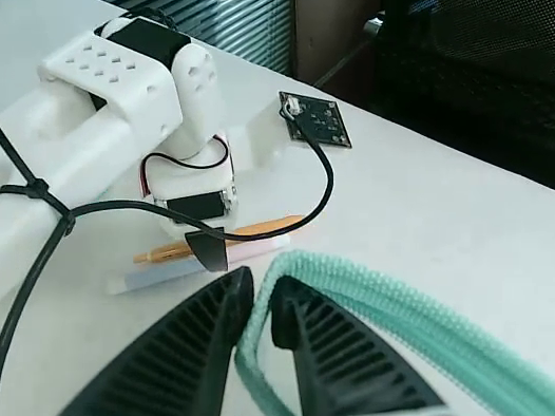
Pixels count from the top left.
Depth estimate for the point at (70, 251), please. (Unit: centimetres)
34.5 centimetres
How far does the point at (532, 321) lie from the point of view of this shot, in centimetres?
32.1 centimetres
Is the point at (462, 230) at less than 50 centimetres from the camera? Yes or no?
yes
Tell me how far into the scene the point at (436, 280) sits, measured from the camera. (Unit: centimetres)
33.7 centimetres
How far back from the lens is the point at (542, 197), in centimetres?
38.1 centimetres
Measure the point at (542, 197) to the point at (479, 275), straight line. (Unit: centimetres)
9.8 centimetres
